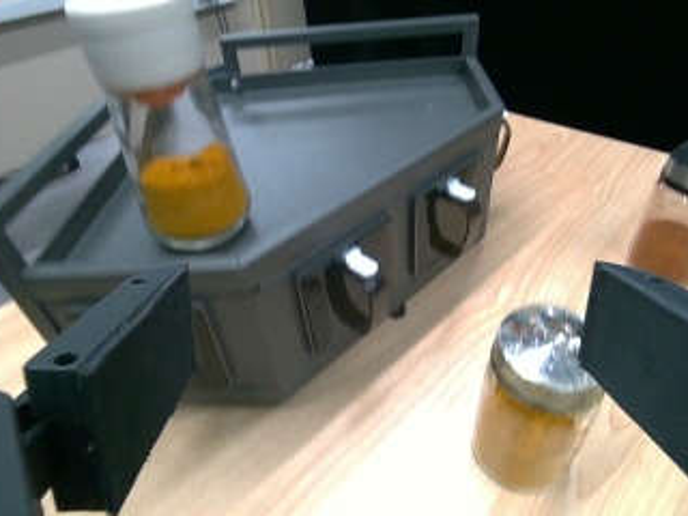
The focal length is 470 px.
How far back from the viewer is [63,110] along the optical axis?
60.17 inches

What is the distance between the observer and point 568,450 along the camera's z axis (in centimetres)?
23.3

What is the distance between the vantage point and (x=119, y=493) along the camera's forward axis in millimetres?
69

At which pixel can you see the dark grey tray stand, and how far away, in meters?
[345,162], 0.357 meters

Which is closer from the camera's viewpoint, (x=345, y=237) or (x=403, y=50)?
(x=345, y=237)

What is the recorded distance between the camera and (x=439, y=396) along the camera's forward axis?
320mm

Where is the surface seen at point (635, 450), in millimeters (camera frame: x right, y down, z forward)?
(175, 115, 280)

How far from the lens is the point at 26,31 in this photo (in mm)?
1361

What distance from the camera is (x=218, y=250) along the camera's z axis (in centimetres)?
28.6

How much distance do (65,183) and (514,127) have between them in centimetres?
209.1

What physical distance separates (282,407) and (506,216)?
29.3 centimetres

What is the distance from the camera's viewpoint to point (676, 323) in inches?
2.99

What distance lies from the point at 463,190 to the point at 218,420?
23.2 cm

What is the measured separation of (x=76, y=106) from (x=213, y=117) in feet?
5.224

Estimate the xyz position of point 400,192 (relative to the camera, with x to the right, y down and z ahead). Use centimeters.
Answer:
(3.7, -4.3, 30.7)

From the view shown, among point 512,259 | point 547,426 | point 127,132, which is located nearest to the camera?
point 547,426

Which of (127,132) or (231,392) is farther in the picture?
(231,392)

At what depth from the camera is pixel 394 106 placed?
424mm
